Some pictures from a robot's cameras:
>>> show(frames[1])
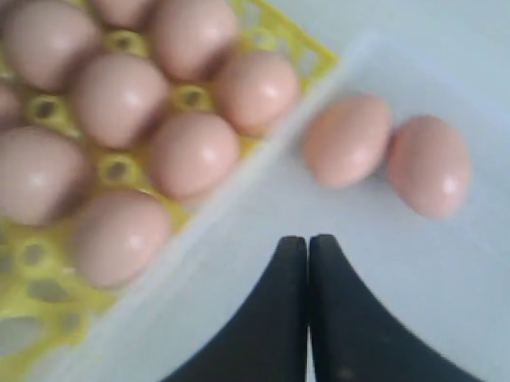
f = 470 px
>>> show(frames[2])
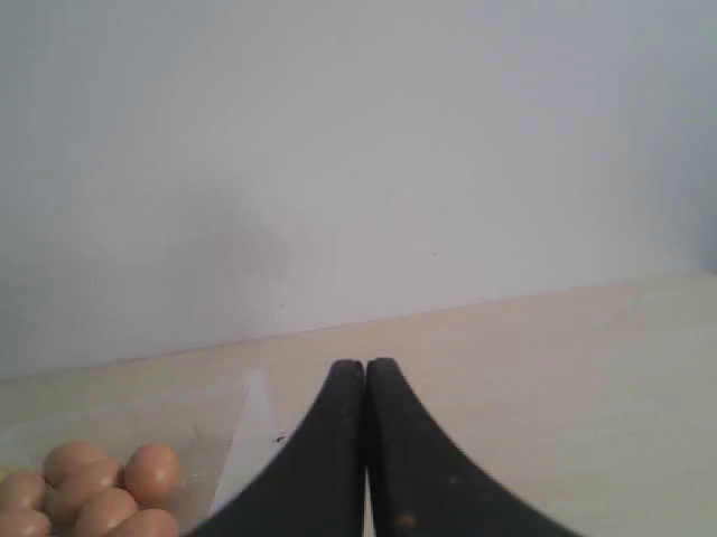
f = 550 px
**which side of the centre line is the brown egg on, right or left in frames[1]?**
right

